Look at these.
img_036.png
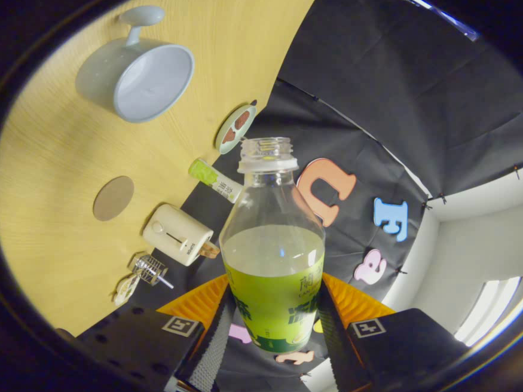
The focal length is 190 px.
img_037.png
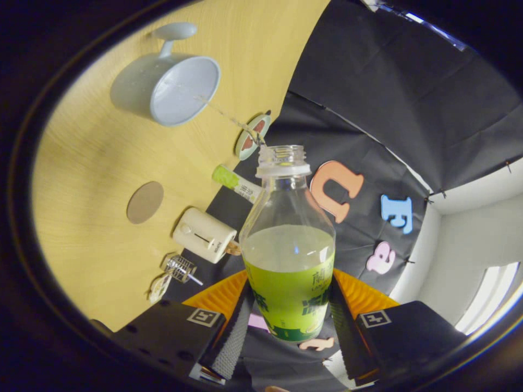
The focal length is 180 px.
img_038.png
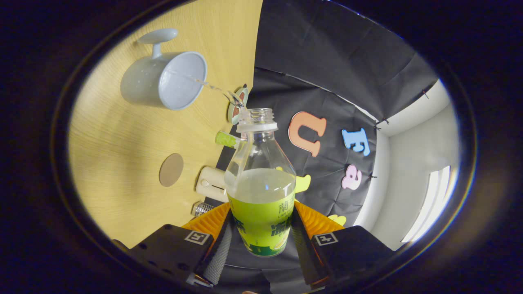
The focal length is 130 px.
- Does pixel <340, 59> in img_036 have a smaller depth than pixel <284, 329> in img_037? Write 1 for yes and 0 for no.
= 0
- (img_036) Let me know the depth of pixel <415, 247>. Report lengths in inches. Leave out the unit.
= 41.9
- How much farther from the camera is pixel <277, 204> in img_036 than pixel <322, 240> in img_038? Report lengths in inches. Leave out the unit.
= 1.7
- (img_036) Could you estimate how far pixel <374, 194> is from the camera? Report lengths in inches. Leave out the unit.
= 37.1
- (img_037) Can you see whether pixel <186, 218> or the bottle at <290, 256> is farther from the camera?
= pixel <186, 218>
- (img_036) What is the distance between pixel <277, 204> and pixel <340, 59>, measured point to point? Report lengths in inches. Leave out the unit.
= 37.7
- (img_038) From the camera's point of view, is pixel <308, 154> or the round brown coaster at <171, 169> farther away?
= pixel <308, 154>
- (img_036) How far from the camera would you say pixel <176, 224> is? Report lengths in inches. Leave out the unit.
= 19.4
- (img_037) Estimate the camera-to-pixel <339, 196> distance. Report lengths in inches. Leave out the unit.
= 33.7
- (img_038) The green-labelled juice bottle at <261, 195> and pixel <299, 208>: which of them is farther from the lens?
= pixel <299, 208>
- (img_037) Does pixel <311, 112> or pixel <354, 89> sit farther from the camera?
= pixel <311, 112>
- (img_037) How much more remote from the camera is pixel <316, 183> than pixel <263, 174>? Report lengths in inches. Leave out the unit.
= 29.1
